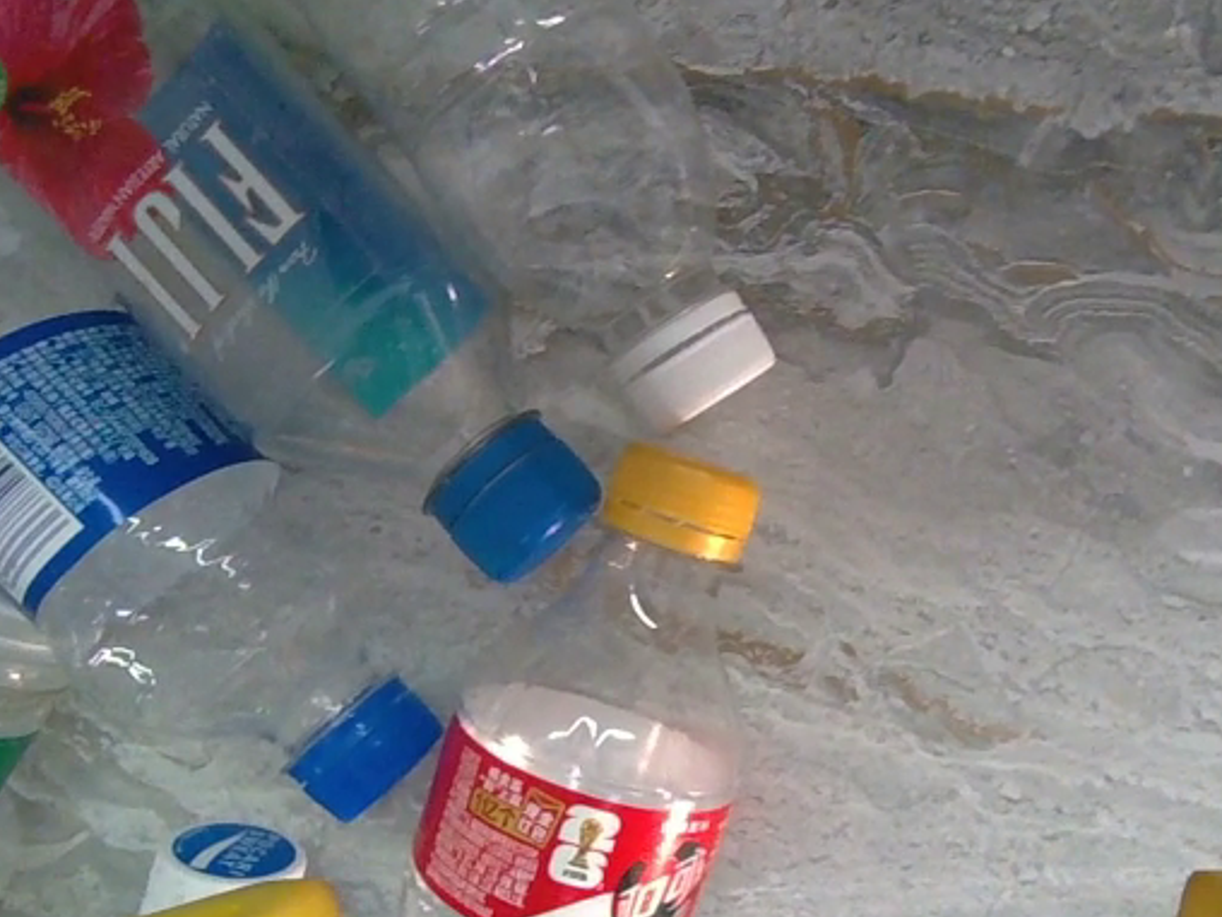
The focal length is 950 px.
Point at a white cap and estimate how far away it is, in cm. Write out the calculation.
Position in the image: (710, 350)
Endpoints: (628, 401), (756, 324)
Apparent size = √((756 - 628)² + (401 - 324)²) = 149 px
True size ≈ 3.1 cm
Depth = focal length × true size / apparent size = 950 × 3.1 / 149 = 19.8 cm
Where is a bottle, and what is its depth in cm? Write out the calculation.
Position in the image: (576, 812)
Endpoints: (435, 776), (708, 863)
Apparent size = √((708 - 435)² + (863 - 776)²) = 287 px
True size ≈ 5.6 cm
Depth = focal length × true size / apparent size = 950 × 5.6 / 287 = 18.5 cm
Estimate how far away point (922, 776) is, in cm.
22.8
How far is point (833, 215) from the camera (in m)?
0.22
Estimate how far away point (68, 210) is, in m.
0.18
